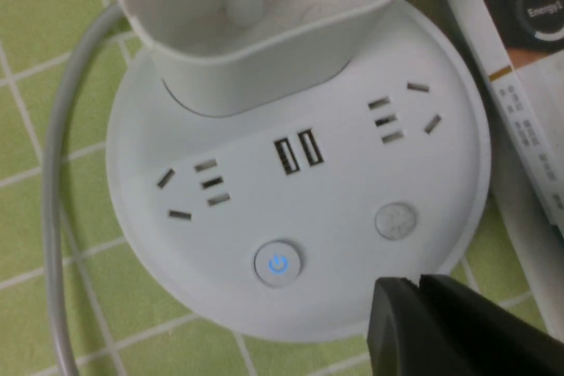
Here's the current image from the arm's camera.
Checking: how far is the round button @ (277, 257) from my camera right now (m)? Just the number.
0.154

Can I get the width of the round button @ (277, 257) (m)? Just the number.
0.015

